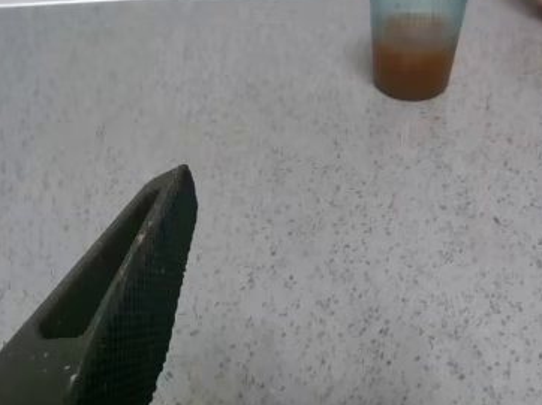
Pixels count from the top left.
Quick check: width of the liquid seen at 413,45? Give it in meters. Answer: About 0.068 meters.
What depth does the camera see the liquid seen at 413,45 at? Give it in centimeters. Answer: About 39.4 centimeters.
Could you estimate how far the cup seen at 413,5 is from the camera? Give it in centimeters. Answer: About 37.0 centimeters.
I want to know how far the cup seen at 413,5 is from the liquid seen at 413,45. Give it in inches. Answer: About 1.3 inches.
